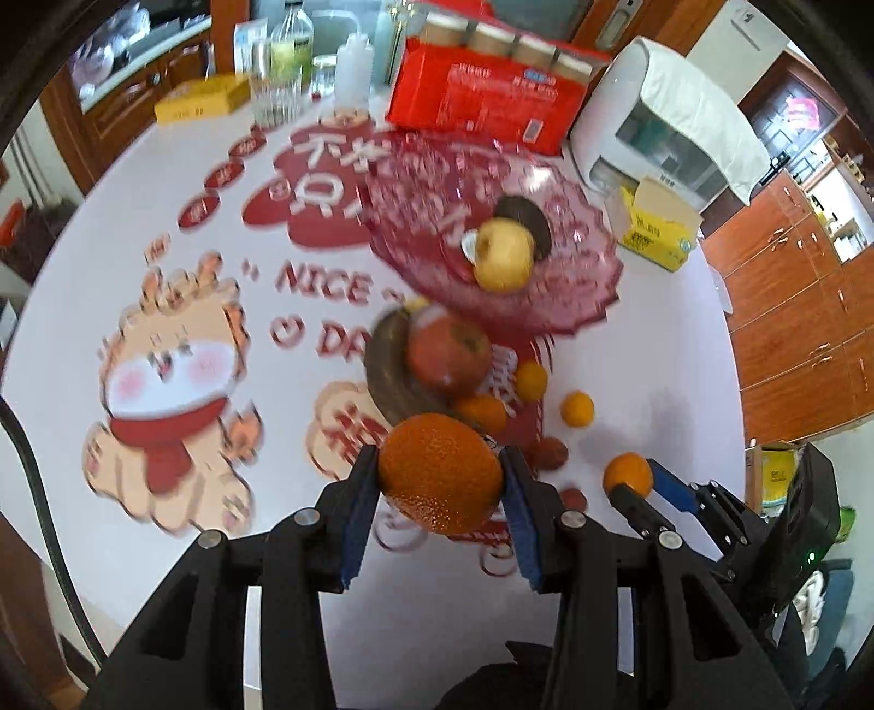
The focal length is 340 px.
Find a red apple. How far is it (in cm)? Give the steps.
Position in the image: (447, 348)
Opposite edges: (409, 335), (487, 375)
Apparent size = sqrt((487 - 409)**2 + (375 - 335)**2) = 88 px
True size ~ 6.9 cm
Distance from the camera = focal length * true size / apparent size = 340 * 6.9 / 88 = 26.7 cm
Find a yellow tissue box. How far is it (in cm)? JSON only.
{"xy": [650, 220], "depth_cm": 38.8}
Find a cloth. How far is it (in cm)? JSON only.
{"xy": [159, 437], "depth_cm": 22.0}
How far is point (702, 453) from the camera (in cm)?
34.5
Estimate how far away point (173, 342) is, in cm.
24.9
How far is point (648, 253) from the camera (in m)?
0.420
